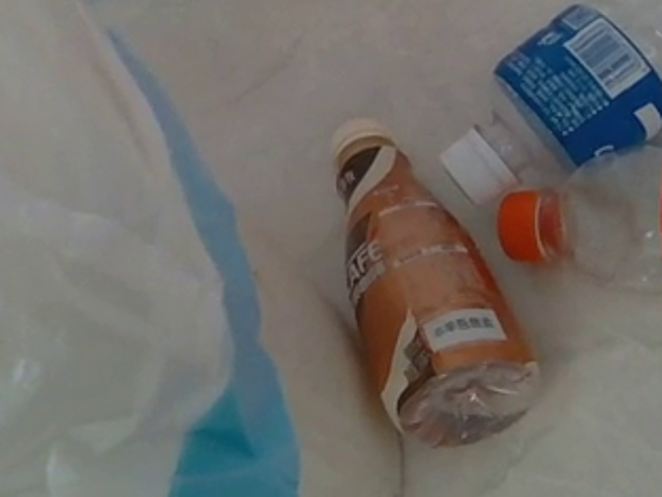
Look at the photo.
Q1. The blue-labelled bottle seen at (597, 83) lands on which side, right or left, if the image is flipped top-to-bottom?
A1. Right

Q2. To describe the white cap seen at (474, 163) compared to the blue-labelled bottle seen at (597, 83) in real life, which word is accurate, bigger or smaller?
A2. Smaller

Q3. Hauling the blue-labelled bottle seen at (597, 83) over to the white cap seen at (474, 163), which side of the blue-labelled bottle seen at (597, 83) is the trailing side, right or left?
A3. Right

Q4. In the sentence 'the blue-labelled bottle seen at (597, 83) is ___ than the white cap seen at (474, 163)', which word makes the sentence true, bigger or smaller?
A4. Bigger

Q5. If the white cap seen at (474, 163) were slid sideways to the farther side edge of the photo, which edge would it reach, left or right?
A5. Left

